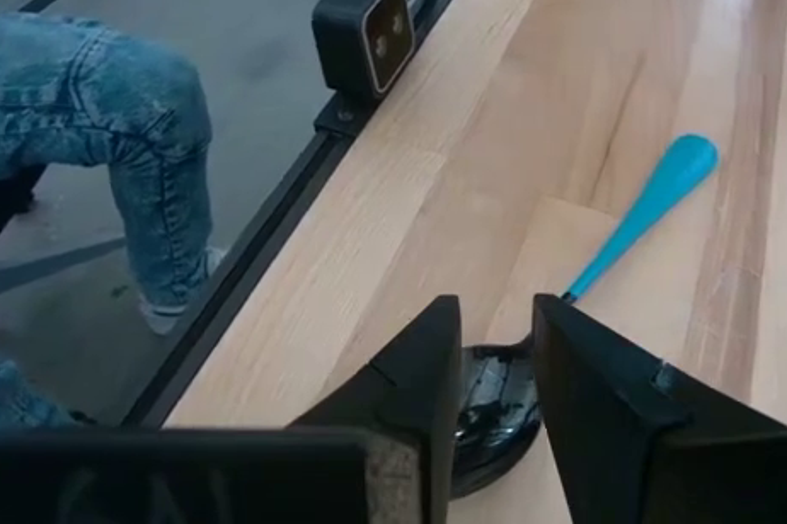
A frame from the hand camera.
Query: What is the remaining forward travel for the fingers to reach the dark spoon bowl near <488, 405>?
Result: Approximately 42 millimetres
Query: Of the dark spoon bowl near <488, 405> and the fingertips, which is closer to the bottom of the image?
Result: The dark spoon bowl near <488, 405>
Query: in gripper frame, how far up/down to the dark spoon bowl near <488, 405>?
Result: Down: 57 millimetres
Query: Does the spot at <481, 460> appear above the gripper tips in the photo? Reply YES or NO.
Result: NO
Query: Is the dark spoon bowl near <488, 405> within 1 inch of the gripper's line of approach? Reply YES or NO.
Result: NO
